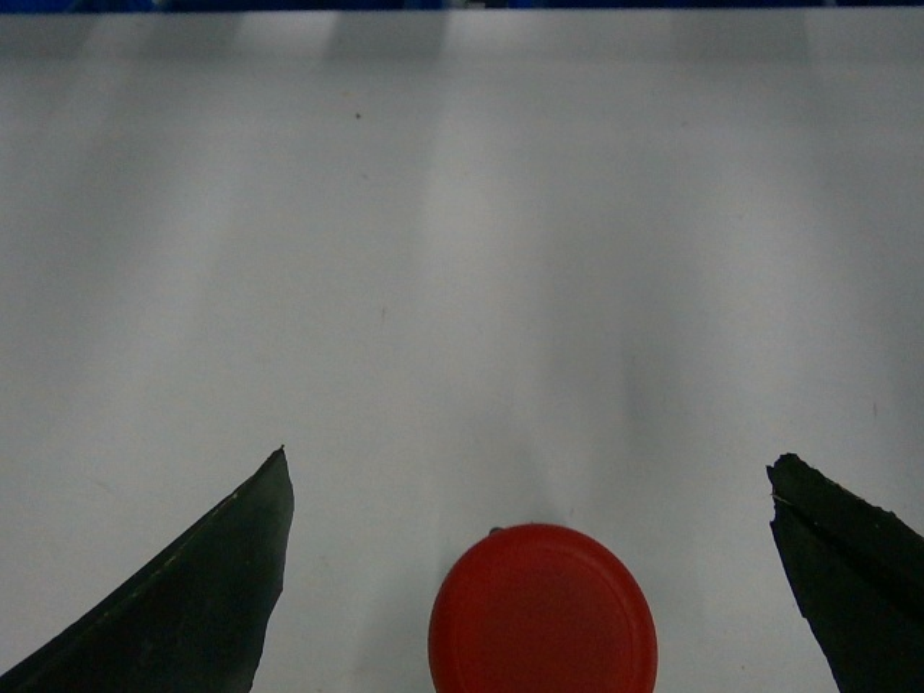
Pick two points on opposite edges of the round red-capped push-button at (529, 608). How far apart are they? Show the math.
True size: about 3.7 cm
Edge pixels: (433, 608), (648, 608)
Size in the image = 648 - 433 = 215 px
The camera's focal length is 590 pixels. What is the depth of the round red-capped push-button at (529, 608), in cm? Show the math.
Distance = focal length * true size / size in the image = 590 * 3.7 / 215 = 10.2 cm
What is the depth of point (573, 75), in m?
0.250
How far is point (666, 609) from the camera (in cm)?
16.0
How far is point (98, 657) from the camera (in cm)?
6.4
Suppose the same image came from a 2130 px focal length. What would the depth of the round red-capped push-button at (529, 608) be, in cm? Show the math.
Distance = focal length * true size / size in the image = 2130 * 3.7 / 215 = 36.7 cm
